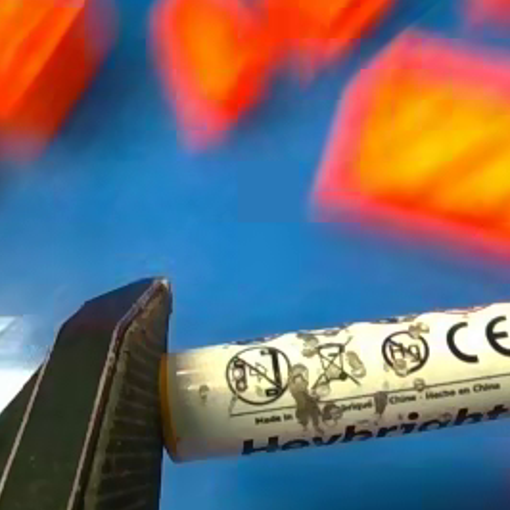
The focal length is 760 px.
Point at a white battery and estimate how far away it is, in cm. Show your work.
Location: (365, 376)
Opposite edges: (351, 325), (367, 437)
Apparent size = √((367 - 351)² + (437 - 325)²) = 113 px
True size ≈ 1.4 cm
Depth = focal length · true size / apparent size = 760 · 1.4 / 113 = 9.4 cm
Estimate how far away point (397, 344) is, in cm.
9.3
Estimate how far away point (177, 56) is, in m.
0.168
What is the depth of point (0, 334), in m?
0.147
